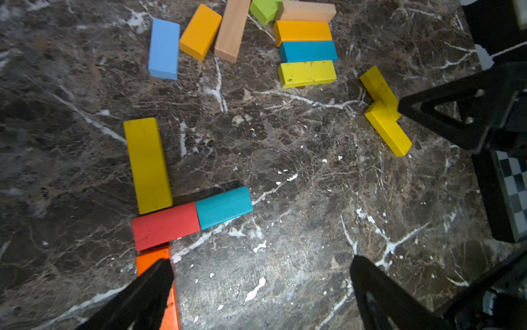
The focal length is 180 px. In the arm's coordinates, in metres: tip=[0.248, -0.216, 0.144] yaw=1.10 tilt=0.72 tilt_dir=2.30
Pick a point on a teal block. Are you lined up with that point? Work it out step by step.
Teal block: at (222, 208)
Spot straight below the gripper: (225, 227)
Gap right in the picture ≈ -0.007 m
Gap up in the picture ≈ 0.022 m
Picture right, in the arm's axes = (cos(yaw), sin(yaw)) = (cos(1.10), sin(1.10)) = (0.454, 0.891)
Picture up, in the arm's axes = (-sin(yaw), cos(yaw)) = (-0.891, 0.454)
Move = gap right · picture right + gap up · picture up = -0.007 · (0.454, 0.891) + 0.022 · (-0.891, 0.454) = (-0.023, 0.004) m
Target = tip + move = (0.248, -0.216) + (-0.023, 0.004) = (0.225, -0.212) m
Distance to move = √((-0.023)² + 0.004²) = 0.023 m
Lined up (within 0.02 m)? 0.023 ≥ 0.02, so no
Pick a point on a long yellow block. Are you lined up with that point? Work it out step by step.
Long yellow block: at (379, 116)
Spot straight below the gripper: (225, 227)
Gap right in the picture ≈ 0.240 m
Gap up in the picture ≈ 0.152 m
Picture right, in the arm's axes = (cos(yaw), sin(yaw)) = (cos(1.10), sin(1.10)) = (0.454, 0.891)
Picture up, in the arm's axes = (-sin(yaw), cos(yaw)) = (-0.891, 0.454)
Move = gap right · picture right + gap up · picture up = 0.240 · (0.454, 0.891) + 0.152 · (-0.891, 0.454) = (-0.026, 0.283) m
Target = tip + move = (0.248, -0.216) + (-0.026, 0.283) = (0.222, 0.067) m
Distance to move = √((-0.026)² + 0.283²) = 0.284 m
Lined up (within 0.02 m)? 0.284 ≥ 0.02, so no
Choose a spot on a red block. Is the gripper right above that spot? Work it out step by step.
Red block: at (160, 227)
Spot straight below the gripper: (225, 227)
Gap right in the picture ≈ -0.067 m
Gap up in the picture ≈ 0.005 m
Picture right, in the arm's axes = (cos(yaw), sin(yaw)) = (cos(1.10), sin(1.10)) = (0.454, 0.891)
Picture up, in the arm's axes = (-sin(yaw), cos(yaw)) = (-0.891, 0.454)
Move = gap right · picture right + gap up · picture up = -0.067 · (0.454, 0.891) + 0.005 · (-0.891, 0.454) = (-0.035, -0.057) m
Target = tip + move = (0.248, -0.216) + (-0.035, -0.057) = (0.213, -0.273) m
Distance to move = √((-0.035)² + (-0.057)²) = 0.067 m
Lined up (within 0.02 m)? 0.067 ≥ 0.02, so no
